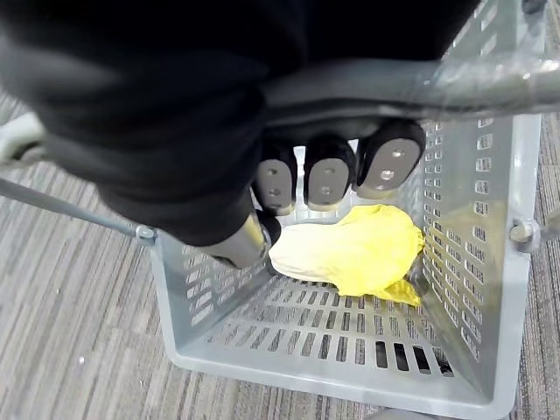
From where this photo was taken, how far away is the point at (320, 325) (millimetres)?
281 mm.
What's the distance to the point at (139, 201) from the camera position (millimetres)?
67 mm.
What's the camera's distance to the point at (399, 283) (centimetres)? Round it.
34 cm.
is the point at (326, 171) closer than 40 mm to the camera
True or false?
False.
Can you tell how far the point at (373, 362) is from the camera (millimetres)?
231 mm.
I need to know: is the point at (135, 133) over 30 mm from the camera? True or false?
True.
